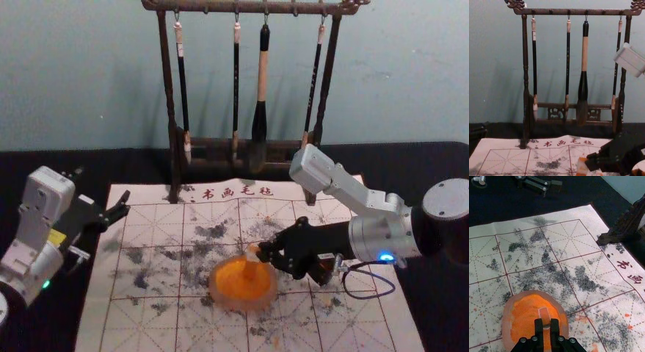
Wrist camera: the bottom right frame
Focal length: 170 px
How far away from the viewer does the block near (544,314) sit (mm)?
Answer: Roughly 162 mm
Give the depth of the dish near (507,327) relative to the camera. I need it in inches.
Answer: Roughly 8.7 in
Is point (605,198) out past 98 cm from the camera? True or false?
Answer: False
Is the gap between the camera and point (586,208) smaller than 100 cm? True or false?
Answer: True
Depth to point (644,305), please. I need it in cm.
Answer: Roughly 28.2 cm
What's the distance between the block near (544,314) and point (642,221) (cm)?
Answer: Roughly 23.9 cm
